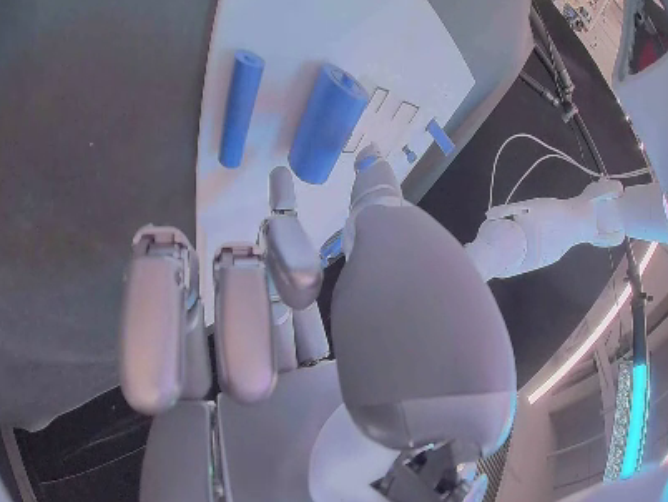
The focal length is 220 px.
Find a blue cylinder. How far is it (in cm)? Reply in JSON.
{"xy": [336, 103], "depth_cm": 11.6}
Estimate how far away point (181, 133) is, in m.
0.100
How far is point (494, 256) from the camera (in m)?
0.334
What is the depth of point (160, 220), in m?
0.125
